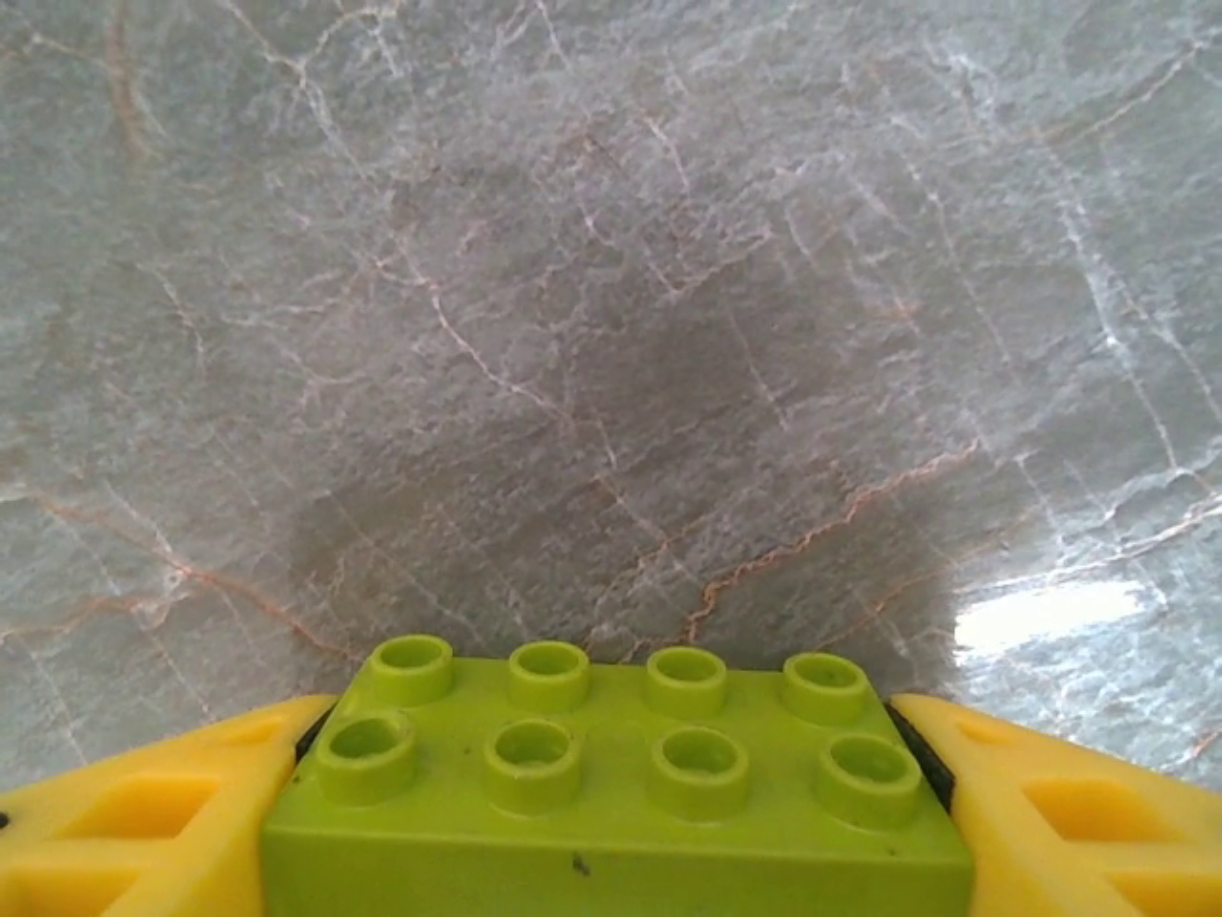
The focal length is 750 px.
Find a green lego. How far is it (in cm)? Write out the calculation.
Pixel: (537, 784)
Edge pixels: (294, 776), (921, 776)
Size in the image = 921 − 294 = 627 px
Real size ≈ 5.9 cm
Distance = focal length × real size / size in the image = 750 × 5.9 / 627 = 7.1 cm
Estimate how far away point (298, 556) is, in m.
0.093
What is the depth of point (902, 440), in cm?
8.7
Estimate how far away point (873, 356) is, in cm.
8.5
